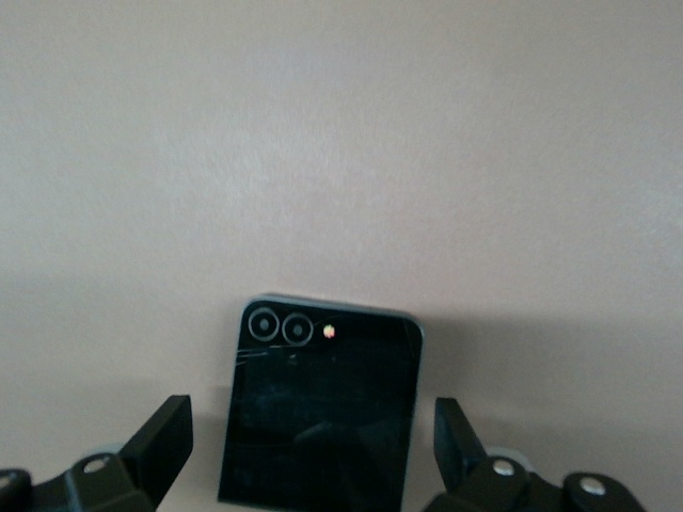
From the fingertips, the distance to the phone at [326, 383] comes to 0.01 m.
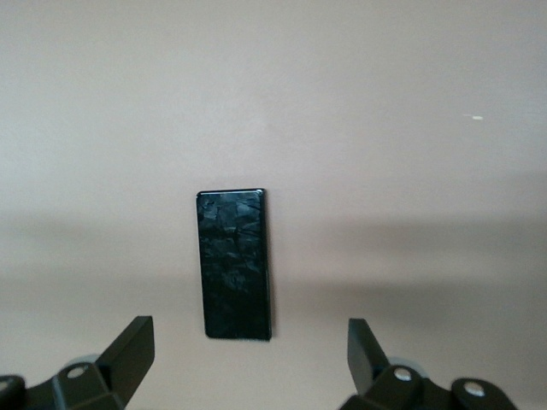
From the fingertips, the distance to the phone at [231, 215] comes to 0.18 m.
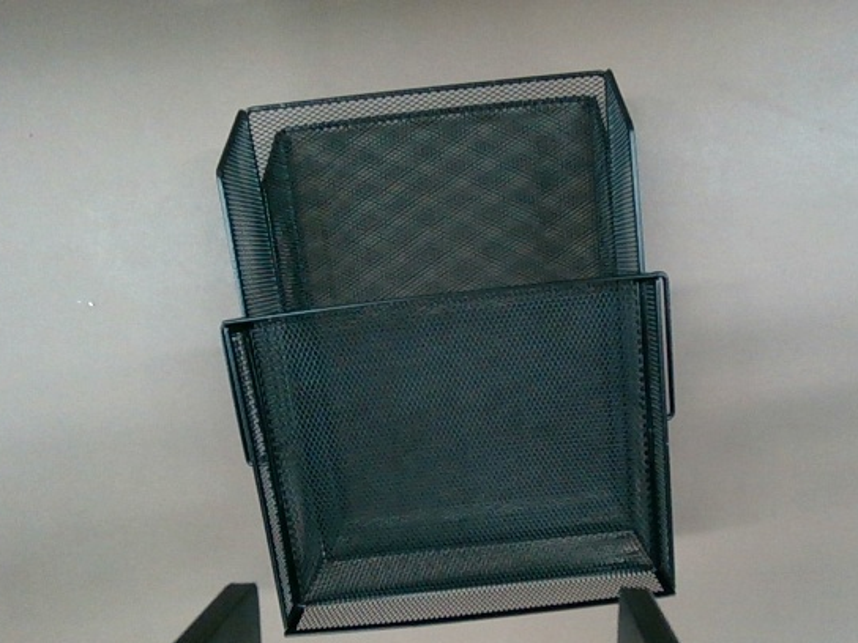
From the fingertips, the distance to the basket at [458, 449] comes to 0.34 m.
